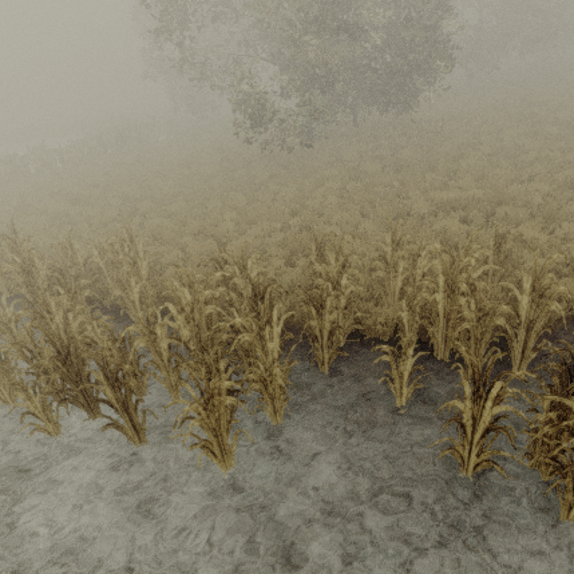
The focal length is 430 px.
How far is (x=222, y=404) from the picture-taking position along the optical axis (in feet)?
16.3

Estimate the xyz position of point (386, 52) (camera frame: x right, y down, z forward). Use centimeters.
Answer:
(445, -1053, 2069)

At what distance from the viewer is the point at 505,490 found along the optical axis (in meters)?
4.90

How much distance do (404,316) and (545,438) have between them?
2764 mm

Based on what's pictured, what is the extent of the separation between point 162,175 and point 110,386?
58.8 ft

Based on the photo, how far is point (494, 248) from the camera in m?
8.09

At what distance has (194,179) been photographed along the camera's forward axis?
20179 millimetres

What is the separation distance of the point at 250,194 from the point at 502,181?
815 cm

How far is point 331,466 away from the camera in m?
5.46

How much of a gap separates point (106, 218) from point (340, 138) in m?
13.0

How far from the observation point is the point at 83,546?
15.8ft

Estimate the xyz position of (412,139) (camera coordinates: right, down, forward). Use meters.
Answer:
(5.78, -6.72, 20.76)

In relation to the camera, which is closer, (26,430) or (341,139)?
(26,430)

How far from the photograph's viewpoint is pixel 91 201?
18477 mm

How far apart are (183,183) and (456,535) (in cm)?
1825

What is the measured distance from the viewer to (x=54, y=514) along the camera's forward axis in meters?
5.28

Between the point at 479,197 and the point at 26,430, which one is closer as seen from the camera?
the point at 26,430

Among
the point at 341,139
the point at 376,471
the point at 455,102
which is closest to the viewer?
the point at 376,471

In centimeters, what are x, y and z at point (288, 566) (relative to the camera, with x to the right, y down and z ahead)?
(1, 302, 436)

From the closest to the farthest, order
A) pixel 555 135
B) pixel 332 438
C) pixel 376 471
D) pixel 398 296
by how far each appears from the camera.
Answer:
pixel 376 471 → pixel 332 438 → pixel 398 296 → pixel 555 135

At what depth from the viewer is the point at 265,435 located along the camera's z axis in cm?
606

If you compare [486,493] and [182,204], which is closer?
[486,493]

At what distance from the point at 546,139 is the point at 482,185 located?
6.02 meters
